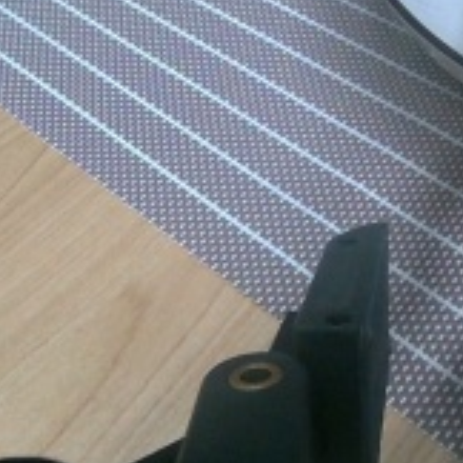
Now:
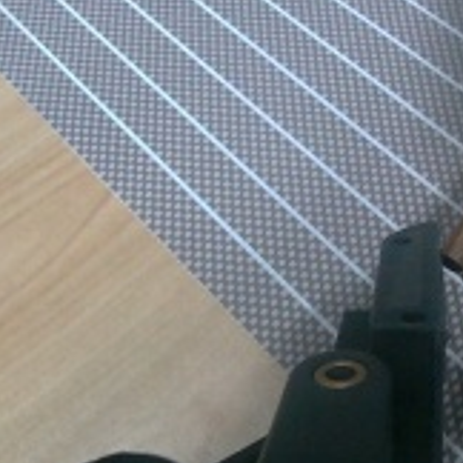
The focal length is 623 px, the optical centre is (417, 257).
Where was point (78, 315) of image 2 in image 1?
[22, 240]
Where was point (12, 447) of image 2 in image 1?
out of view
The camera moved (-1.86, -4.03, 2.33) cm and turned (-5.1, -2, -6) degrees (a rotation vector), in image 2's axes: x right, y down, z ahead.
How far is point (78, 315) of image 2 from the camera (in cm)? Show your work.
Match in image 1: (22, 240)
Lens distortion: small
Without the rotation = (22, 240) rotated by (5.1, 2, 6) degrees = (55, 146)
Disparity in y = 146 − 315 = -169 px
Pixels from centre = 146 − 257 = -111 px
Depth = (focal length × move down − pixels from centre × move ahead) / disparity = (623 × (-4.03) − (-111) × 2.33) / (-169) = (-2510.69 − (-258.63)) / (-169) = -2252.06 / (-169) = 13.3 cm
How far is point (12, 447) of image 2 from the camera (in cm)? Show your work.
Match in image 1: out of view, so can't triangulate
Estimated depth ≈ 12.0 cm
